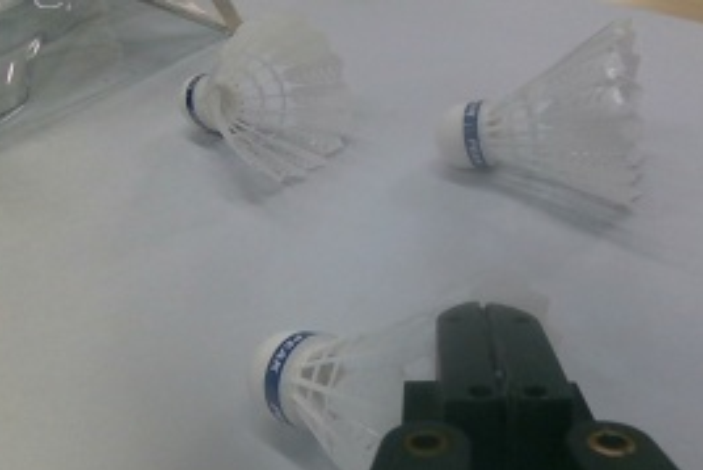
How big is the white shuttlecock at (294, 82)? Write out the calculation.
Actual size ~ 6.0 cm
Endpoints: (234, 146), (329, 45)
Size in the image = sqrt((329 - 234)**2 + (146 - 45)**2) = 139 px
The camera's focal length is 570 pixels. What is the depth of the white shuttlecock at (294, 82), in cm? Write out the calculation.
Distance = focal length * actual size / size in the image = 570 * 6.0 / 139 = 24.6 cm
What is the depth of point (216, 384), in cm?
17.3
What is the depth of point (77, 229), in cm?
23.1
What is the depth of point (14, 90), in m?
0.316
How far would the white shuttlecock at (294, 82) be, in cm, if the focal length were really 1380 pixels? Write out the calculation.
Distance = focal length * actual size / size in the image = 1380 * 6.0 / 139 = 59.6 cm
